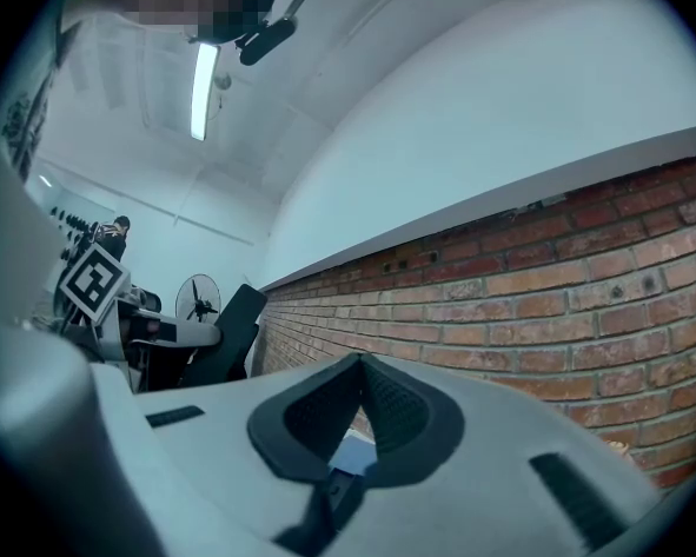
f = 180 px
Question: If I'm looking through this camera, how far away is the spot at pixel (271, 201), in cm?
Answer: The spot at pixel (271, 201) sits about 289.2 cm away.

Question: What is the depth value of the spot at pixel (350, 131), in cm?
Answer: Maybe 112.4 cm.

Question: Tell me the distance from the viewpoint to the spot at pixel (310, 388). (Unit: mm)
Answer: Roughly 76 mm from the viewpoint.

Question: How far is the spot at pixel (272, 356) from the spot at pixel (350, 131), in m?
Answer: Roughly 2.009 m.

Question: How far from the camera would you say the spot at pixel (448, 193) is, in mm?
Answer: The spot at pixel (448, 193) sits about 364 mm away.

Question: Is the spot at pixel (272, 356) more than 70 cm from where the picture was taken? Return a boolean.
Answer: True

